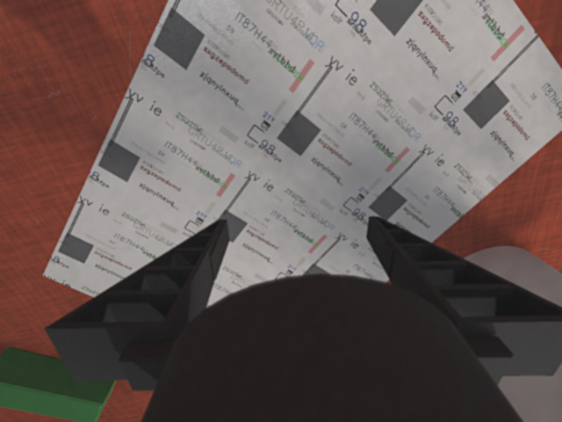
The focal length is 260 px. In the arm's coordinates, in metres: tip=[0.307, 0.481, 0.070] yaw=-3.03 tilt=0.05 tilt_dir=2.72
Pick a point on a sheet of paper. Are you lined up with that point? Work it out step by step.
Sheet of paper: pixel (309, 134)
Where the gripper would land: (292, 200)
Gap right in the picture ≈ 0.010 m
Gap up in the picture ≈ 0.041 m
Picture right, in the arm's axes = (cos(yaw), sin(yaw)) = (cos(-3.03), sin(-3.03)) = (-0.994, -0.111)
Picture up, in the arm's axes = (-sin(yaw), cos(yaw)) = (0.111, -0.994)
Move = gap right × picture right + gap up × picture up = 0.010 × (-0.994, -0.111) + 0.041 × (0.111, -0.994) = (-0.005, -0.042) m
Goal = tip + move = (0.307, 0.481) + (-0.005, -0.042) = (0.302, 0.439) m
Length of the move = √((-0.005)² + (-0.042)²) = 0.042 m
Lined up (within 0.02 m)? 0.042 ≥ 0.02, so no
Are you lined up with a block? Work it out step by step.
Block: pixel (48, 388)
Where the gripper would land: (292, 200)
Gap right in the picture ≈ -0.197 m
Gap up in the picture ≈ -0.144 m
Picture right, in the arm's axes = (cos(yaw), sin(yaw)) = (cos(-3.03), sin(-3.03)) = (-0.994, -0.111)
Picture up, in the arm's axes = (-sin(yaw), cos(yaw)) = (0.111, -0.994)
Move = gap right × picture right + gap up × picture up = -0.197 × (-0.994, -0.111) + (-0.144) × (0.111, -0.994) = (0.180, 0.165) m
Goal = tip + move = (0.307, 0.481) + (0.180, 0.165) = (0.487, 0.646) m
Length of the move = √(0.180² + 0.165²) = 0.244 m
Lined up (within 0.02 m)? 0.244 ≥ 0.02, so no
